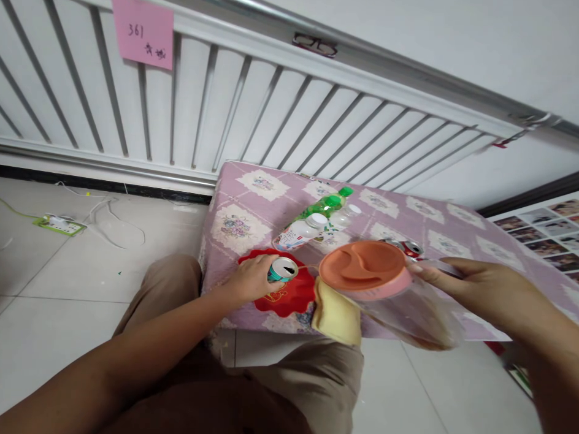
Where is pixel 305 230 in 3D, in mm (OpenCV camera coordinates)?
(32, 40, 469)

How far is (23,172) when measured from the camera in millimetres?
662

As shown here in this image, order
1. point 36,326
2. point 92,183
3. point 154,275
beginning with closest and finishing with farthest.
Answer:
point 154,275
point 36,326
point 92,183

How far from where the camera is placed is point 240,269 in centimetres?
37.1

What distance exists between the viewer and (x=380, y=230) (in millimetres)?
877

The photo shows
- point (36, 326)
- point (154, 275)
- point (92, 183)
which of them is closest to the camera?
point (154, 275)

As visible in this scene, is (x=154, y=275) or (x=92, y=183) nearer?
(x=154, y=275)

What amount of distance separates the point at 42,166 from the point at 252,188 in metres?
1.044

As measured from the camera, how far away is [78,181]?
0.794m

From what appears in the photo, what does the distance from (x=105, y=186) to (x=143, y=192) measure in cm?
20.3

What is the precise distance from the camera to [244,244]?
0.513m

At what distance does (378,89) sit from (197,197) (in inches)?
38.73

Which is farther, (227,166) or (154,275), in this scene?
(227,166)

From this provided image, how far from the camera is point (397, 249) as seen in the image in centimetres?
31.5

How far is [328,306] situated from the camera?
1.466ft

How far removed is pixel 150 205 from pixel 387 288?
116.1cm

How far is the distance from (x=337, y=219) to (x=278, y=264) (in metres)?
0.253

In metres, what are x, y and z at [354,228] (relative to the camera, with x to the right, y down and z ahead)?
(0.225, 0.056, 0.811)

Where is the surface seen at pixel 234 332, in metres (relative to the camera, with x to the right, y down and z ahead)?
(-0.216, 0.613, 0.740)

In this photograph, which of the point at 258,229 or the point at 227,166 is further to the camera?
the point at 227,166

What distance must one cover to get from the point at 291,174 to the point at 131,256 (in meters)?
0.909

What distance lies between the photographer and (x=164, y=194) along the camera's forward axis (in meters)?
1.022

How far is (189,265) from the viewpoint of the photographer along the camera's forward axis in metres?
0.446
